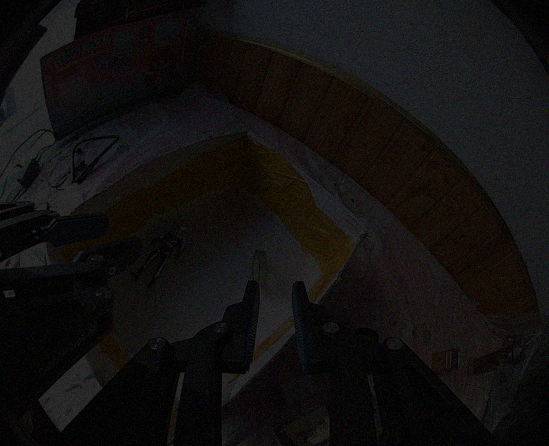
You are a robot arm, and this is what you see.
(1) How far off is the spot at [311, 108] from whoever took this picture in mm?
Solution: 452 mm.
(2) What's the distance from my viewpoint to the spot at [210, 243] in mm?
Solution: 302 mm.
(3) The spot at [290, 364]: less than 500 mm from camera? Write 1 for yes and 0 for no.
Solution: 1
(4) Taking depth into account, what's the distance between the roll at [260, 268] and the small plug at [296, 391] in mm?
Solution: 164 mm.
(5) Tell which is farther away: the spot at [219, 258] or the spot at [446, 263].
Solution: The spot at [446, 263].
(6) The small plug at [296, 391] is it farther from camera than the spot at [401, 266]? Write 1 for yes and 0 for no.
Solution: 0
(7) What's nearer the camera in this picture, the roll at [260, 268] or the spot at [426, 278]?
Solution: The roll at [260, 268].
